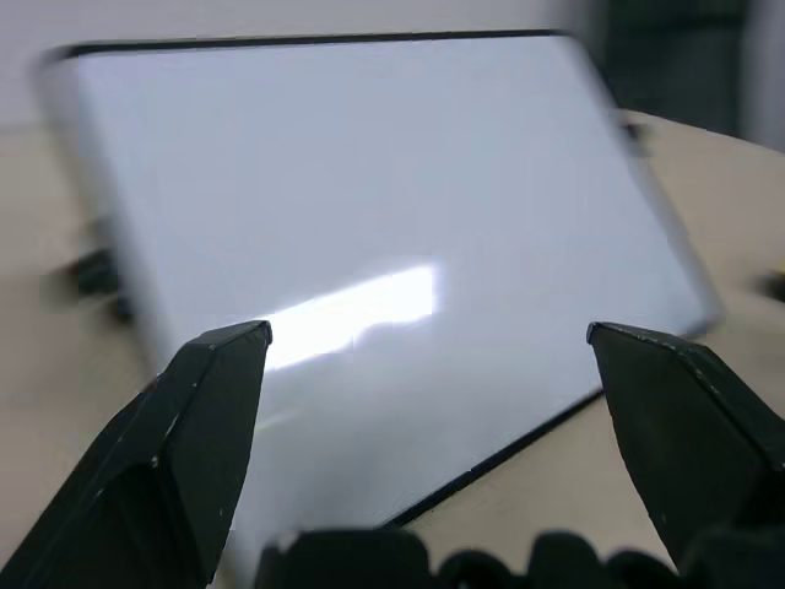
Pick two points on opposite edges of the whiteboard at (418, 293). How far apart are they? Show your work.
Actual size ~ 20.0 cm
Edge pixels: (316, 39), (485, 459)
Size in pixels = sqrt((485 - 316)**2 + (459 - 39)**2) = 453 px
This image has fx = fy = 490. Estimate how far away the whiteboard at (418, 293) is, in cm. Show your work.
Depth = focal length * actual size / size in pixels = 490 * 20.0 / 453 = 21.6 cm
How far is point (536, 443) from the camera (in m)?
0.201
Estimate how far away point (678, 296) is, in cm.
27.7
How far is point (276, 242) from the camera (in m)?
0.181
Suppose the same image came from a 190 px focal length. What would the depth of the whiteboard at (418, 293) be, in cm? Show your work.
Depth = focal length * actual size / size in pixels = 190 * 20.0 / 453 = 8.4 cm
